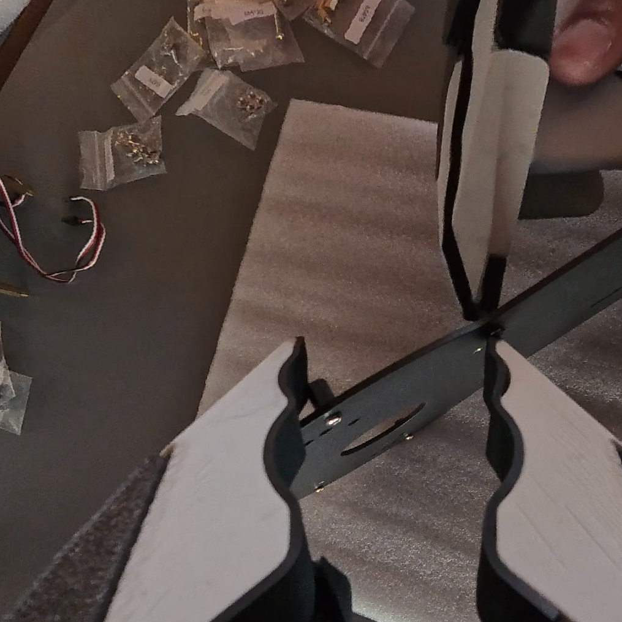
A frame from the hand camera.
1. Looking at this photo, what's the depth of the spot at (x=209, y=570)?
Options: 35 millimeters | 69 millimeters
69 millimeters
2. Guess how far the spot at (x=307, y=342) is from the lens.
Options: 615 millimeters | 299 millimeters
299 millimeters
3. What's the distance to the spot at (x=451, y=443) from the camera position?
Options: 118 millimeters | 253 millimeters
253 millimeters
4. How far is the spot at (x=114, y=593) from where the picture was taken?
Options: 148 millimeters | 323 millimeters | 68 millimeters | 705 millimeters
68 millimeters
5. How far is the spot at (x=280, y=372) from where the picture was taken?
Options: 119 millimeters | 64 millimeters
119 millimeters
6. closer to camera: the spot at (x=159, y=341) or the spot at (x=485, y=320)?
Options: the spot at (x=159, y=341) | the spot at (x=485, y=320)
the spot at (x=485, y=320)
